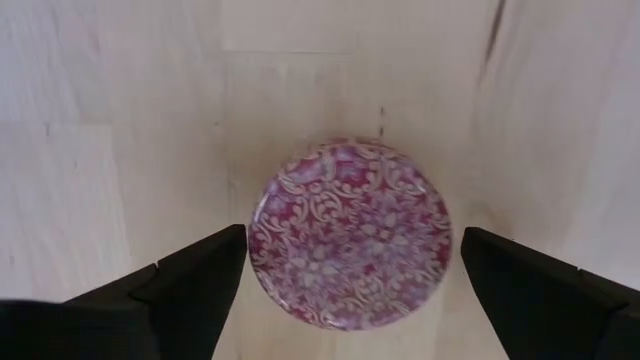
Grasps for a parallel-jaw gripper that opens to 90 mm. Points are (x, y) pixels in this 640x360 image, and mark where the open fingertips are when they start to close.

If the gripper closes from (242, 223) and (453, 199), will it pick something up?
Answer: Yes

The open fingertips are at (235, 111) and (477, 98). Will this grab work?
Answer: No

